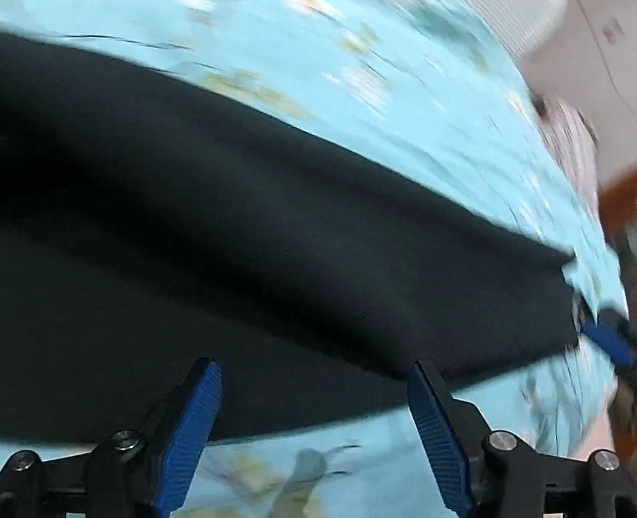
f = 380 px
If I'm looking through this camera, how far away is the surface at (492, 312)?
[A] 0.480 m
[B] 0.128 m
[C] 0.247 m
[D] 0.066 m

[C]

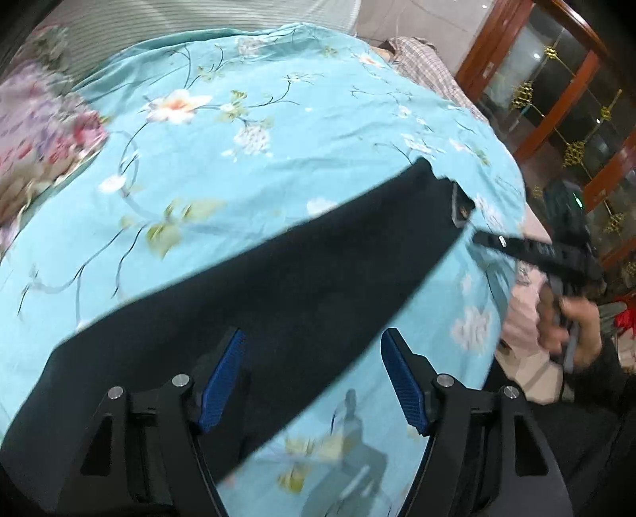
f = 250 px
If I'm looking through this camera, how far away is the surface at (350, 145)?
[A] 0.459 m
[B] 0.292 m

[B]

